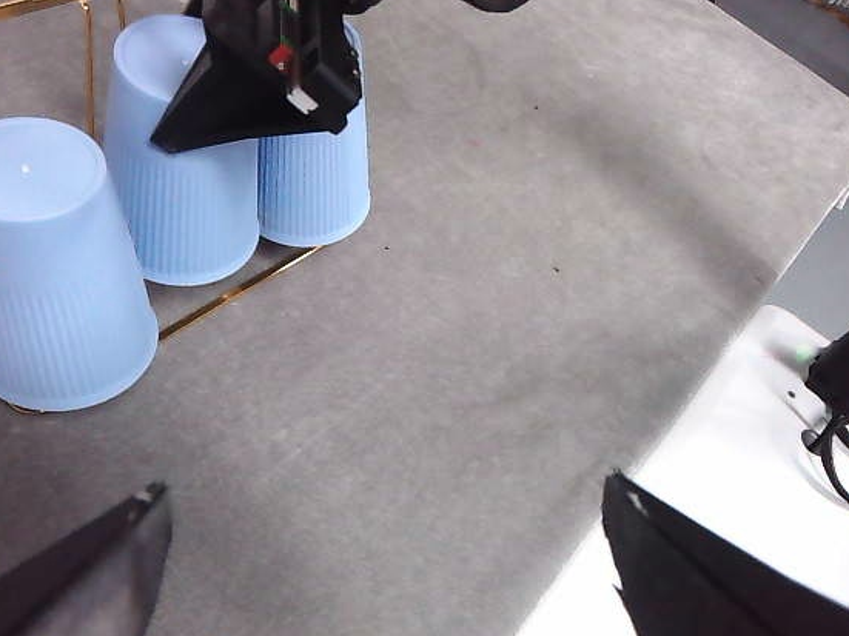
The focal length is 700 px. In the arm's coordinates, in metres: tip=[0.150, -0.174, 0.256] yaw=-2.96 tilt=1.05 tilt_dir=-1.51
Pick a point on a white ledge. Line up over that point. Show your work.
White ledge: at (748, 471)
Where the gripper would land: below the image
Offset right in the image ≈ 0.288 m
Offset up in the image ≈ 0.161 m
Image right, in the arm's axes = (cos(yaw), sin(yaw)) = (cos(-2.96), sin(-2.96)) = (-0.984, -0.181)
Image up, in the arm's axes = (-sin(yaw), cos(yaw)) = (0.181, -0.984)
Move = offset right · image right + offset up · image up = 0.288 · (-0.984, -0.181) + 0.161 · (0.181, -0.984) = (-0.254, -0.211) m
Goal = tip + move = (0.150, -0.174) + (-0.254, -0.211) = (-0.104, -0.385) m
Length of the move = √((-0.254)² + (-0.211)²) = 0.330 m
Already lined up (within 0.02 m)? 0.330 ≥ 0.02, so no
